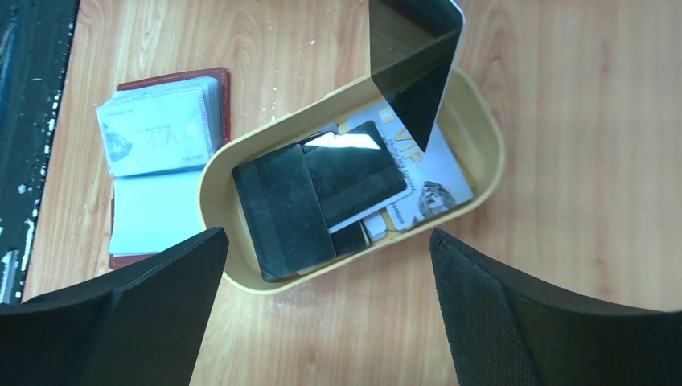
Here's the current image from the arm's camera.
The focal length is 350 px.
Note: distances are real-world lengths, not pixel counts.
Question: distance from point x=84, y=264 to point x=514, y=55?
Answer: Around 37.5 centimeters.

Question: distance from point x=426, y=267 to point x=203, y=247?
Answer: Around 15.7 centimeters.

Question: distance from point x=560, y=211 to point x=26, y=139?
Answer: Around 44.8 centimeters.

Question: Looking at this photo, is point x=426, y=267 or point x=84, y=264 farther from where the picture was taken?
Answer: I think point x=84, y=264.

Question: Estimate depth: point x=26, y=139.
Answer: About 31.8 centimeters.

